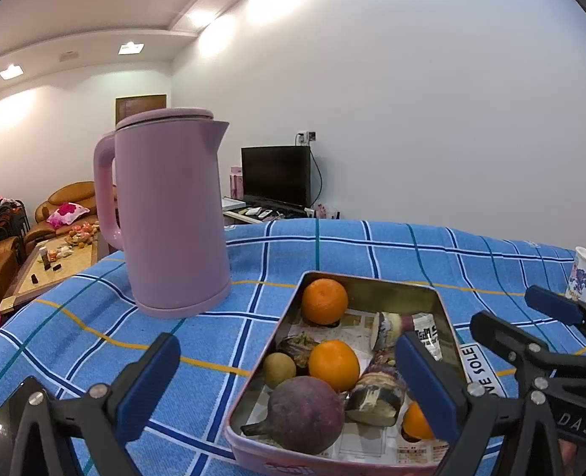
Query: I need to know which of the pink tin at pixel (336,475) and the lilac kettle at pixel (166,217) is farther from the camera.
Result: the lilac kettle
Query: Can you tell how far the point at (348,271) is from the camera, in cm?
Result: 34.1 centimetres
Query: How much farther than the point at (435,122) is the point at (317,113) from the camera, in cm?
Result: 54.1 centimetres
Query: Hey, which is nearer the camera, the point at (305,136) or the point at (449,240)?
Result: the point at (449,240)
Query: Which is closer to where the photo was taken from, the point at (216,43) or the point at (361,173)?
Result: the point at (361,173)
